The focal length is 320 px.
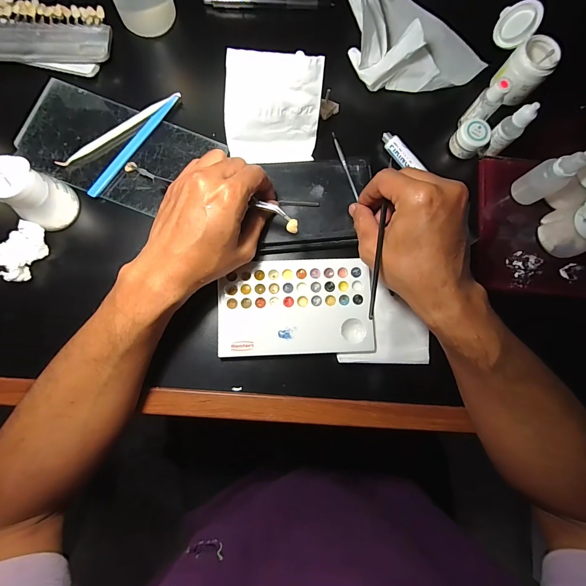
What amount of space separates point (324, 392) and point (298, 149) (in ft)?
0.835

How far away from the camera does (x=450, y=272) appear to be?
24.3 centimetres

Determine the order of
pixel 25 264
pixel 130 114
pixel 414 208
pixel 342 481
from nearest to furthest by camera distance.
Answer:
pixel 414 208 → pixel 25 264 → pixel 130 114 → pixel 342 481

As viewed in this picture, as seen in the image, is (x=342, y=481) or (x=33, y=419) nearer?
(x=33, y=419)

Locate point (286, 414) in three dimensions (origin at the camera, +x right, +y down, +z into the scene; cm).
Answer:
(-0.7, 11.6, 30.6)

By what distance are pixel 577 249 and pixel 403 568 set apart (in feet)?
1.141

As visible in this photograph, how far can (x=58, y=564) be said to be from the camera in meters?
0.236

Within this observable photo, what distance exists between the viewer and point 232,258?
273mm

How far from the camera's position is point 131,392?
270mm

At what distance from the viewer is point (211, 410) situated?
30.2 centimetres

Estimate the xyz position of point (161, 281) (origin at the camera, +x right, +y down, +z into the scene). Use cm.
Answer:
(-10.2, -0.9, 24.8)

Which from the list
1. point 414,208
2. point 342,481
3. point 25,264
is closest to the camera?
point 414,208

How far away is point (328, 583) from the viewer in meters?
0.254

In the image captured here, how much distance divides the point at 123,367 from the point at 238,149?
0.236 meters

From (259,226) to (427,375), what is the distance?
0.255 metres

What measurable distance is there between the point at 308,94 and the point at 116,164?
20.4 cm

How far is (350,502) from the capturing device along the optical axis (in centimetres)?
38.7

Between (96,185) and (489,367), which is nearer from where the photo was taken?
(489,367)

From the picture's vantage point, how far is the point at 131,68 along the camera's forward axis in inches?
14.38

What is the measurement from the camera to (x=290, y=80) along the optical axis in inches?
11.35

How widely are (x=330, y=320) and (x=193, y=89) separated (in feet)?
1.064

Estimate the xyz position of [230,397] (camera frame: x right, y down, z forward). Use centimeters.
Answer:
(-5.9, 10.0, 30.5)

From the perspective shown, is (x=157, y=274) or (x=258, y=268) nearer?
(x=157, y=274)
